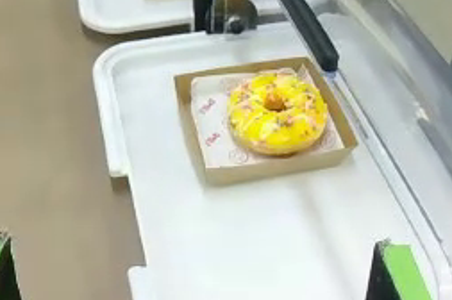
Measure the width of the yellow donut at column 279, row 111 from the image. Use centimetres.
Roughly 9 cm.
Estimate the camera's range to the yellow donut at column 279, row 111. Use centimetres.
Roughly 60 cm.
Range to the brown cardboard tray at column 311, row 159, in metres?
Roughly 0.57 m.
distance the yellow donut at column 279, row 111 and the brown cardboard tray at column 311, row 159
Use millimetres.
Roughly 59 mm.
